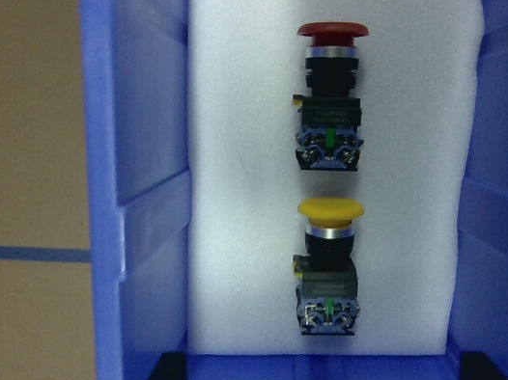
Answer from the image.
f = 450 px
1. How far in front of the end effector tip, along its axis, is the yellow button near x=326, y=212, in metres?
0.096
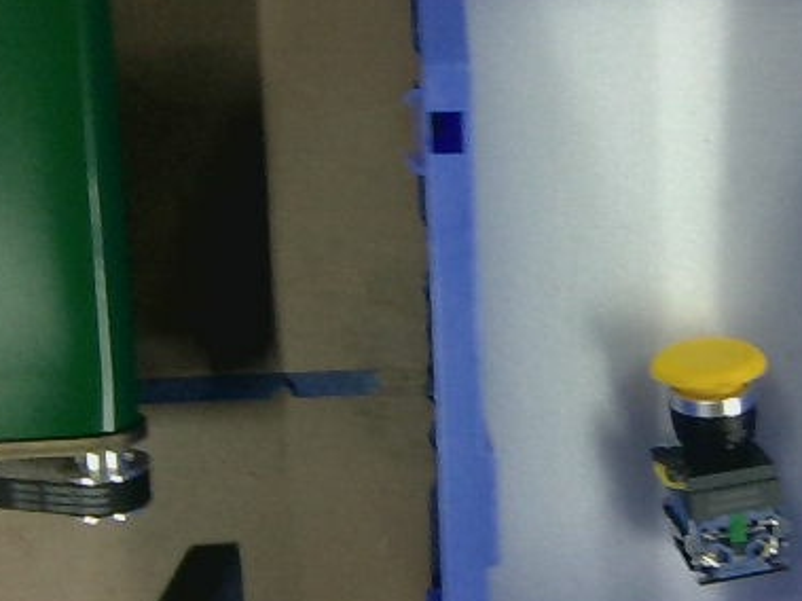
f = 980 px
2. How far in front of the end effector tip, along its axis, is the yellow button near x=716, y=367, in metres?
0.172
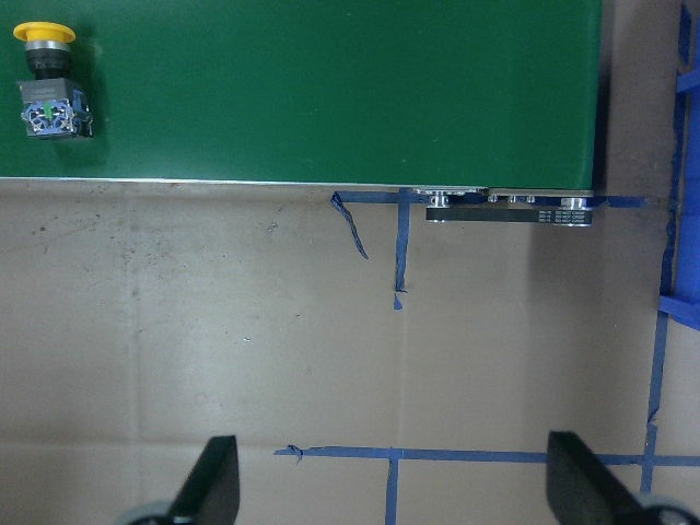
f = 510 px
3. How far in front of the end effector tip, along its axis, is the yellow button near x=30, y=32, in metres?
0.225
